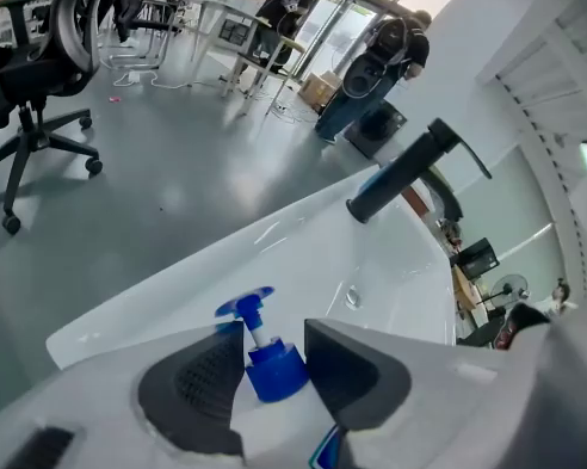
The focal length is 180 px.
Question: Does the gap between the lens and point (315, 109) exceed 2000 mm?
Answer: yep

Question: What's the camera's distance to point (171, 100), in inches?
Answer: about 36 in

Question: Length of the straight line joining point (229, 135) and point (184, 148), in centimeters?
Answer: about 37 cm

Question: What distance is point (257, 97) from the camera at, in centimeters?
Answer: about 172 cm

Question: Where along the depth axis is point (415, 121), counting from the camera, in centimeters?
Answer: about 260 cm

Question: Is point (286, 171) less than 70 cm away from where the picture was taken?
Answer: nope

